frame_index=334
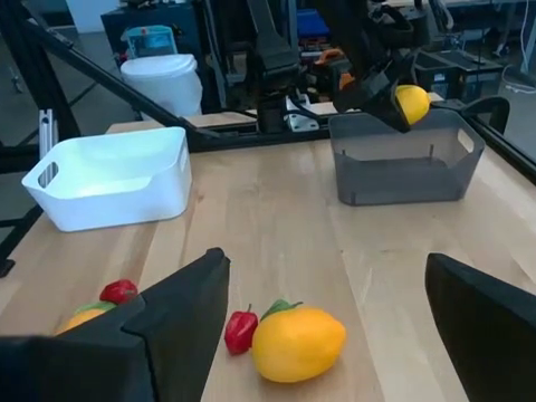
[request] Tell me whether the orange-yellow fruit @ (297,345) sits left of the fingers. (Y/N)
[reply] Y
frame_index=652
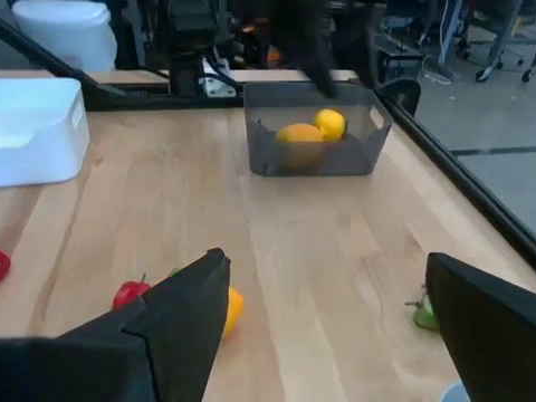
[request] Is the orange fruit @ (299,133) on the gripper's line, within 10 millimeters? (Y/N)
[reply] N
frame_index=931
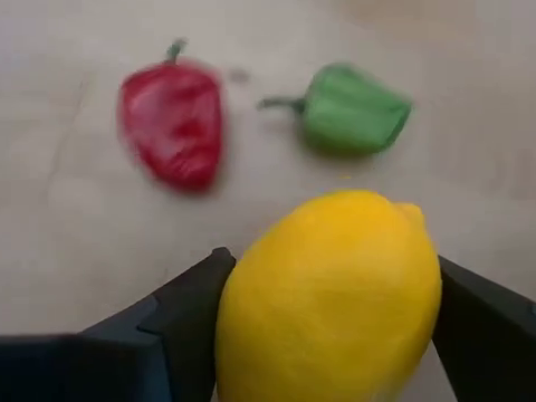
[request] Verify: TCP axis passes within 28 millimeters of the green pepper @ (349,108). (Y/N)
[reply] N
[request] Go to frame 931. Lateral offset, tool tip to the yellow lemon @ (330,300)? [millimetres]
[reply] left: 4
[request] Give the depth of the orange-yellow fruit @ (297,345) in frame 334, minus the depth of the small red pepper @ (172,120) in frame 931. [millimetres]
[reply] 182
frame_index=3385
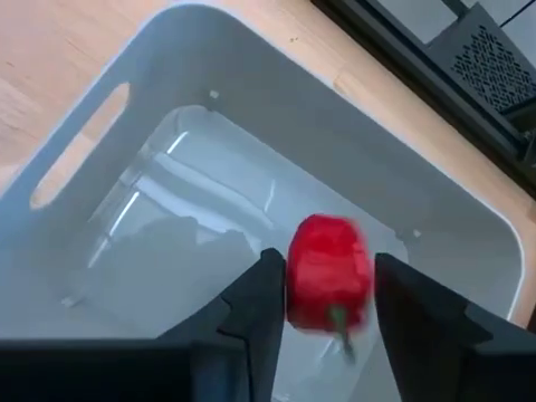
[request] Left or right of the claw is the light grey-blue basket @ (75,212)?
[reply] left
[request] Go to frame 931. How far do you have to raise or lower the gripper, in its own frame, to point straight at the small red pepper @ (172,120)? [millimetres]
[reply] up: 42
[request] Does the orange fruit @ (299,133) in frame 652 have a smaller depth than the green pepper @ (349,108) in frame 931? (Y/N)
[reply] N
